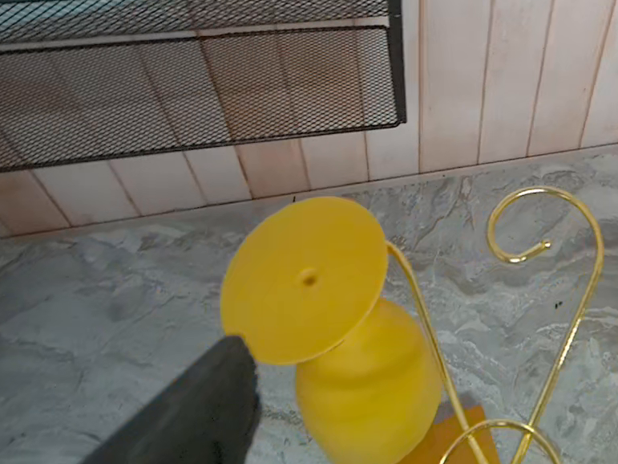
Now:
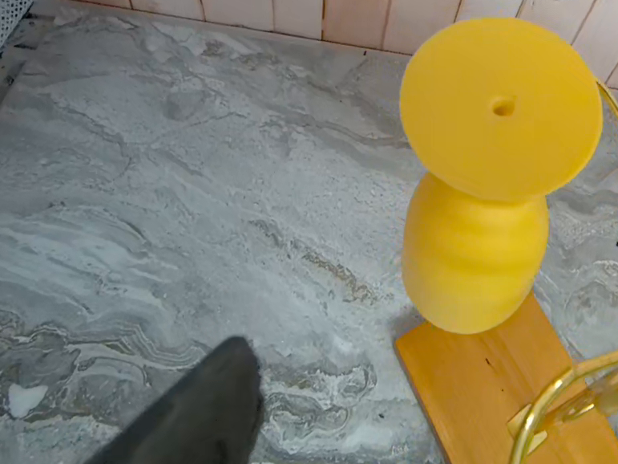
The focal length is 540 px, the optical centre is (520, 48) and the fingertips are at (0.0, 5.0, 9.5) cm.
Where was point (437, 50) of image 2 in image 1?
[255, 242]
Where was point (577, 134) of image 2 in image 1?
[366, 286]
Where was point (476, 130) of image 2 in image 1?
[292, 304]
